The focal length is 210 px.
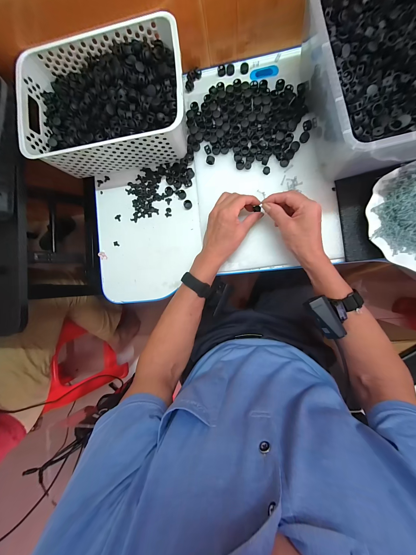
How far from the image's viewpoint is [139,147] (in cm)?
39.2

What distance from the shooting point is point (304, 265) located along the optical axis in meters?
0.370

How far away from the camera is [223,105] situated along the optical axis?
1.417 ft

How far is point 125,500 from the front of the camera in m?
0.186

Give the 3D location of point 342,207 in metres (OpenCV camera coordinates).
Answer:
(0.251, -0.130, 0.399)

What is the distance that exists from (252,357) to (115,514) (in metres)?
0.258

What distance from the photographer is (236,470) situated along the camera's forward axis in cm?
19.2

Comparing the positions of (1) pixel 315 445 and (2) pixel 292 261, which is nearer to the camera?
(1) pixel 315 445

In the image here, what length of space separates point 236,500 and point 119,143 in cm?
49.6

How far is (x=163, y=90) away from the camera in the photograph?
37.4 cm

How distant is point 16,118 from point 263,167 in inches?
18.53

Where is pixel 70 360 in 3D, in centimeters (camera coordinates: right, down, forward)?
(-77.5, 46.8, 120.7)

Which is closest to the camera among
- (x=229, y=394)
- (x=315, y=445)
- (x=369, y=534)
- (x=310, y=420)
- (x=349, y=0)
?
(x=369, y=534)

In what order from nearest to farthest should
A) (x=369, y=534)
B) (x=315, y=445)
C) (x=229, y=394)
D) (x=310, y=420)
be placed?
(x=369, y=534)
(x=315, y=445)
(x=310, y=420)
(x=229, y=394)

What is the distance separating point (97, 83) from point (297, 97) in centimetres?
37.4

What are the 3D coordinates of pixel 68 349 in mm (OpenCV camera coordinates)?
(-775, 401, 1190)

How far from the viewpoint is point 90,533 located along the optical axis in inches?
6.63

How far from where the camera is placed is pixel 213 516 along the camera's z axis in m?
0.162

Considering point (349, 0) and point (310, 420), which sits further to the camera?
point (349, 0)

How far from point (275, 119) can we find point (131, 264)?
41.8 cm

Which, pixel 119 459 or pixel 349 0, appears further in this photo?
pixel 349 0

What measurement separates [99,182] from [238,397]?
0.516m

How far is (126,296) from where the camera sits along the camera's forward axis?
1.570 feet
